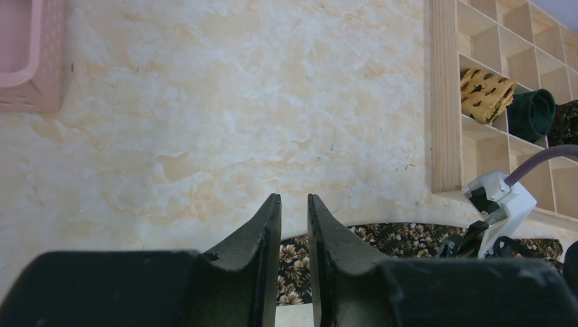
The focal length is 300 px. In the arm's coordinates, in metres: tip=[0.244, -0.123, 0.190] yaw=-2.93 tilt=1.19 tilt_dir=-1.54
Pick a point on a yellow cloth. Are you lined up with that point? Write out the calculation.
Yellow cloth: at (488, 88)
Spot straight below the gripper: (223, 225)
Gap right in the image ≈ 0.371 m
Gap up in the image ≈ 0.215 m
Image right, in the arm's axes = (cos(yaw), sin(yaw)) = (cos(-2.93), sin(-2.93)) = (-0.978, -0.210)
Image up, in the arm's axes = (-sin(yaw), cos(yaw)) = (0.210, -0.978)
Move = gap right · image right + gap up · image up = 0.371 · (-0.978, -0.210) + 0.215 · (0.210, -0.978) = (-0.318, -0.288) m
New position = tip + move = (0.244, -0.123) + (-0.318, -0.288) = (-0.074, -0.411) m
Distance to move = √((-0.318)² + (-0.288)²) = 0.429 m
Lined up (within 0.02 m)? 0.429 ≥ 0.02, so no
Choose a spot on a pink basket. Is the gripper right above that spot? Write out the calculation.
Pink basket: at (28, 88)
Spot straight below the gripper: (223, 225)
Gap right in the image ≈ -0.159 m
Gap up in the image ≈ 0.087 m
Image right, in the arm's axes = (cos(yaw), sin(yaw)) = (cos(-2.93), sin(-2.93)) = (-0.978, -0.210)
Image up, in the arm's axes = (-sin(yaw), cos(yaw)) = (0.210, -0.978)
Move = gap right · image right + gap up · image up = -0.159 · (-0.978, -0.210) + 0.087 · (0.210, -0.978) = (0.174, -0.052) m
New position = tip + move = (0.244, -0.123) + (0.174, -0.052) = (0.418, -0.175) m
Distance to move = √(0.174² + (-0.052)²) = 0.182 m
Lined up (within 0.02 m)? 0.182 ≥ 0.02, so no
